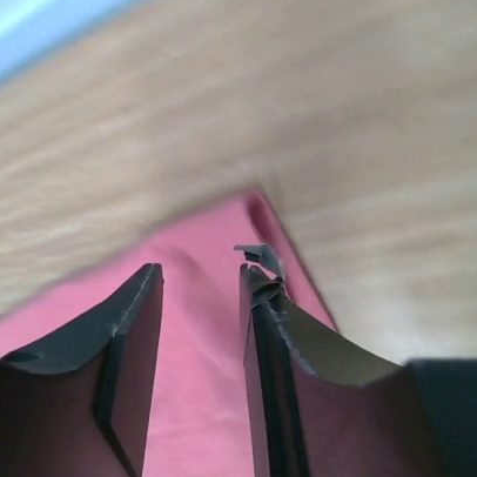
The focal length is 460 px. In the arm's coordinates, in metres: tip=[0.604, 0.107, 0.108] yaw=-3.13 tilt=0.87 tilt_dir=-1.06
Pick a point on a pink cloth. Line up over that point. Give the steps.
Pink cloth: at (199, 454)
Going straight down, the gripper lands at: (290, 235)
Offset right in the image ≈ -0.054 m
Offset up in the image ≈ -0.138 m
Image right, in the arm's axes = (cos(yaw), sin(yaw)) = (cos(-3.13), sin(-3.13)) = (-1.000, -0.012)
Image up, in the arm's axes = (-sin(yaw), cos(yaw)) = (0.012, -1.000)
Move = offset right · image right + offset up · image up = -0.054 · (-1.000, -0.012) + (-0.138) · (0.012, -1.000) = (0.052, 0.139) m
New position = tip + move = (0.604, 0.107) + (0.052, 0.139) = (0.656, 0.246) m
Distance to move = √(0.052² + 0.139²) = 0.148 m
Lined up to begin with (within 0.02 m)? 0.148 ≥ 0.02, so no
